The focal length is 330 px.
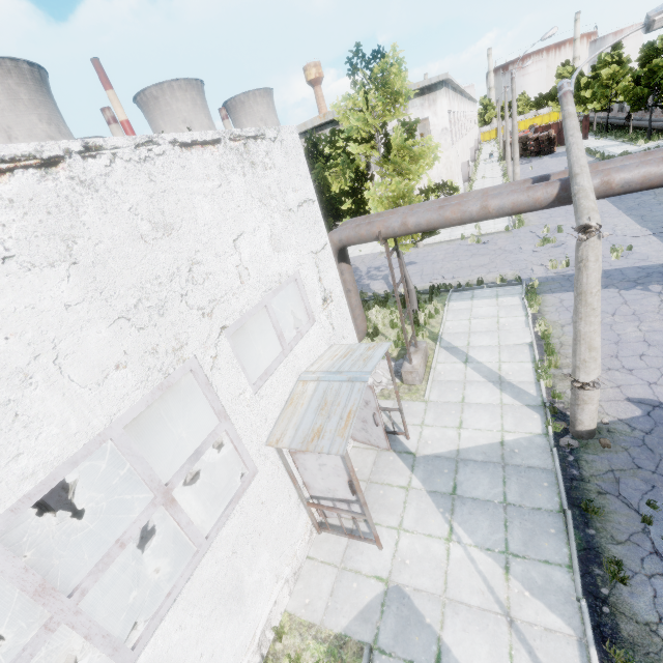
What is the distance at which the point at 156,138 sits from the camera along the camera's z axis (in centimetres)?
443

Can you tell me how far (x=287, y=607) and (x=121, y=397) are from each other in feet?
17.6

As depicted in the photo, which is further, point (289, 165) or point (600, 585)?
point (289, 165)

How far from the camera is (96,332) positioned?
365cm

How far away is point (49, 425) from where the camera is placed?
323 centimetres

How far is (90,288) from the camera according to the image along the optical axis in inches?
142

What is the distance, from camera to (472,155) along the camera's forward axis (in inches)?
1848

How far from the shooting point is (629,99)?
3225cm

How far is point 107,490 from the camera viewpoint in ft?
34.5

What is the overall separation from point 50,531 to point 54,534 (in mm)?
120

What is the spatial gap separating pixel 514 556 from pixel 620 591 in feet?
4.79

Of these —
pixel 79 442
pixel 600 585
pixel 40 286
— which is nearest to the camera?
pixel 40 286

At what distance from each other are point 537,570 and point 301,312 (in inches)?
615

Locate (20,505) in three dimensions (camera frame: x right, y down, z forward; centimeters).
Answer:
(-285, 159, 304)

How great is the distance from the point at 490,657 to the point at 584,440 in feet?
16.0

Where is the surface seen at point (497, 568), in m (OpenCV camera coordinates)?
(2.97, 4.23, 5.93)

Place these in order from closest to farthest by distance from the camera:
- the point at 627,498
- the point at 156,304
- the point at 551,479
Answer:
the point at 156,304 < the point at 627,498 < the point at 551,479

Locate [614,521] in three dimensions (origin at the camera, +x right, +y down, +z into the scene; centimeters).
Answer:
(516, 347, 604)

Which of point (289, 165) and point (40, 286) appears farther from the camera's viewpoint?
point (289, 165)

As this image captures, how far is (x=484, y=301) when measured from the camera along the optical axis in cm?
1445

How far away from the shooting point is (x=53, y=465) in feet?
10.6

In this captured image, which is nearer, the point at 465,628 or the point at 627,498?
the point at 465,628

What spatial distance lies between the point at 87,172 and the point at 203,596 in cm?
567
